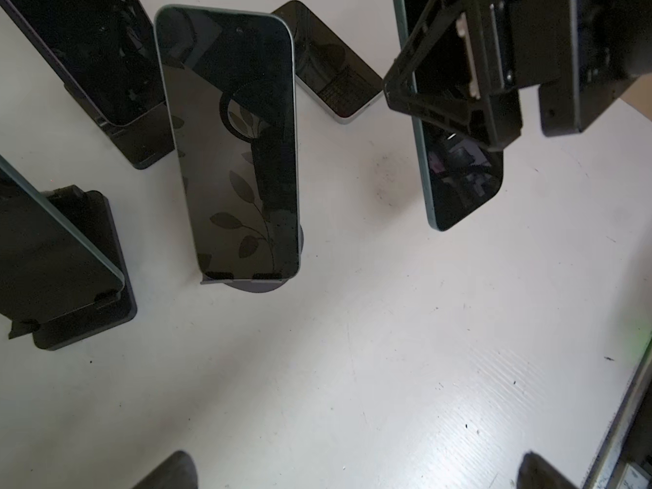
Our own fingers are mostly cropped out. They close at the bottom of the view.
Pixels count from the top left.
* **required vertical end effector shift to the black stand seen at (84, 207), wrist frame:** 21 mm up.
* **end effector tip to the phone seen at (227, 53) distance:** 198 mm.
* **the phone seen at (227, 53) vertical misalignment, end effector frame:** 114 mm up.
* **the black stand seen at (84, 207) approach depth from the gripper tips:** 214 mm.
